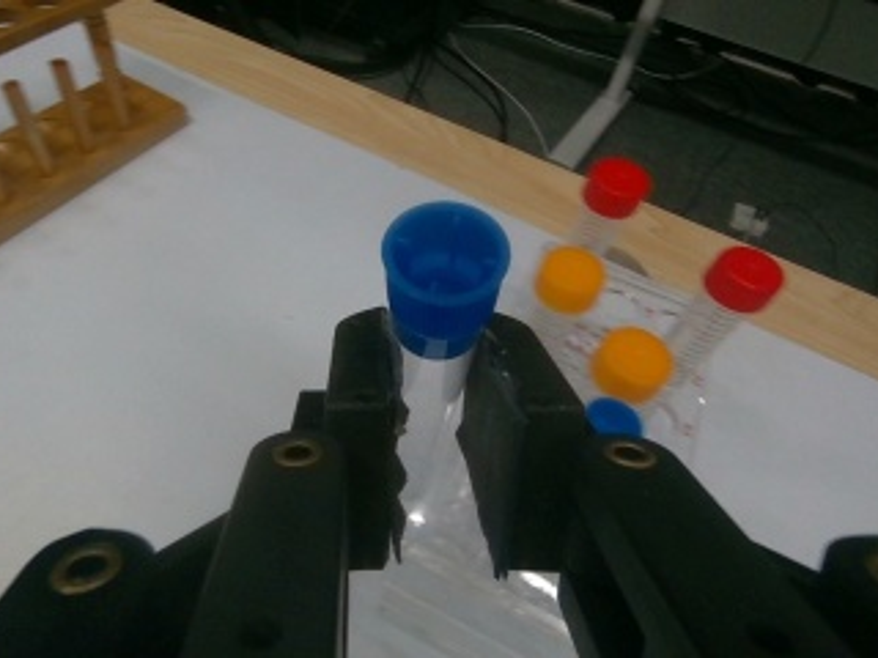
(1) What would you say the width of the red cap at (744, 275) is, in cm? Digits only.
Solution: 1.9
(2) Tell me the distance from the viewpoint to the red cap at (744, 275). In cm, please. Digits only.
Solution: 18.3
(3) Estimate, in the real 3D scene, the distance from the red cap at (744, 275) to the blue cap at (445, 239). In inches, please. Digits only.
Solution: 6.0
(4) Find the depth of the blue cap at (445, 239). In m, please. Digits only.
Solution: 0.072
